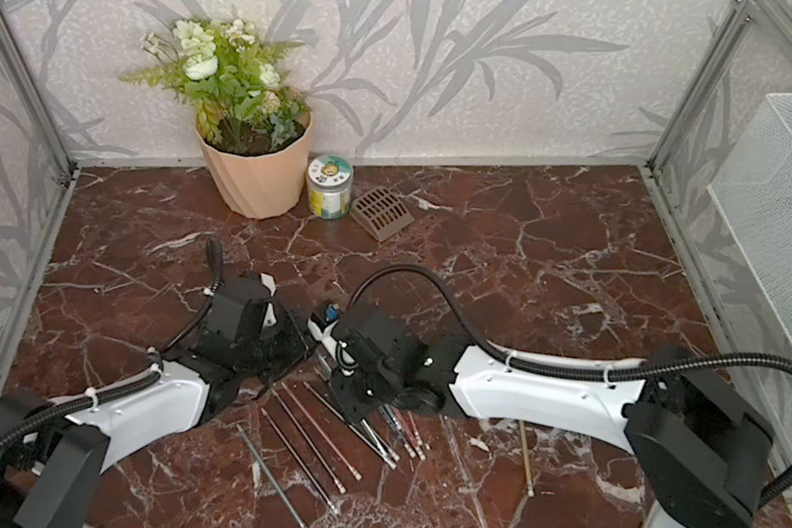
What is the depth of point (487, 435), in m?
0.891
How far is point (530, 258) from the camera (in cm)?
108.8
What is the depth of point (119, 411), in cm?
52.5
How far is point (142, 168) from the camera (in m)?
1.234
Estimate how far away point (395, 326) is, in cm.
68.6
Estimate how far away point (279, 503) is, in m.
0.829
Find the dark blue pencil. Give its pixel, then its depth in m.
(296, 458), 0.866 m
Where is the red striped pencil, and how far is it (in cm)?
(322, 433), 88.7 cm
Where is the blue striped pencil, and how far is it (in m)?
(319, 459), 0.865 m
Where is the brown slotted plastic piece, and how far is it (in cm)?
(381, 213), 112.4 cm
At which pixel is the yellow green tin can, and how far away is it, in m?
(329, 178), 1.092 m
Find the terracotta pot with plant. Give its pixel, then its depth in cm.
(253, 130), 105.9 cm
